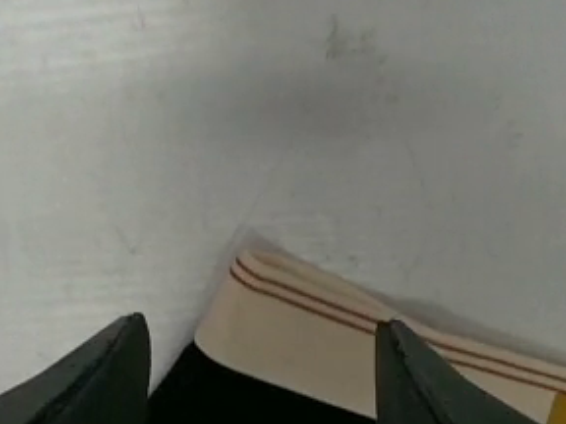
Tell me the distance from the camera to the spot at pixel 340,52. Answer in cm.
Looks like 23.4 centimetres.

what depth is the spot at pixel 421,222 at
Answer in cm.
Roughly 25.0 centimetres from the viewpoint.

Using depth, how far is the spot at pixel 107,32 from the spot at pixel 282,87 (cm)?
About 5.4 centimetres apart.

Checking: how far is the spot at pixel 282,87 from my camera right now (cm)?
Looks like 23.6 centimetres.

Tell me the distance from the camera to the spot at pixel 77,375. Answer in cm.
I'd say 10.8 centimetres.

What's the camera depth reading for the spot at pixel 484,55 (cm)?
About 23.7 centimetres.

If I'm looking through this camera, how far away is the spot at pixel 107,32 (cm)?
22.9 centimetres or so.

